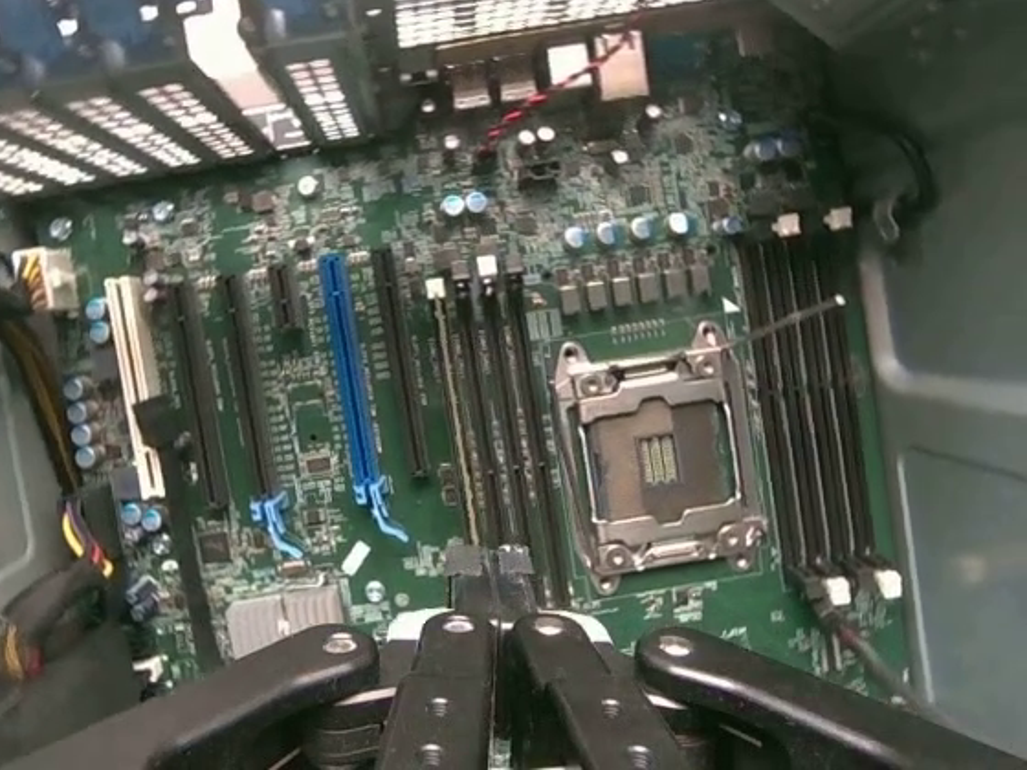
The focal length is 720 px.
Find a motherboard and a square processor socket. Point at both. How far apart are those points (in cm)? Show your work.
Motherboard: at (569, 338), depth ≈ 29.0 cm
Square processor socket: at (653, 429), depth ≈ 28.8 cm
Gap in the image plane ≈ 5.0 cm
Depth gap = 29.0 − 28.8 = 0.2 cm
Total distance = √(gap in the image plane² + depth gap²) = √(5.0² + 0.2²) = 5.0 cm
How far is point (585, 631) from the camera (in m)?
0.109
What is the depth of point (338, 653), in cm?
9.7
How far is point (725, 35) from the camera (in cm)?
27.3
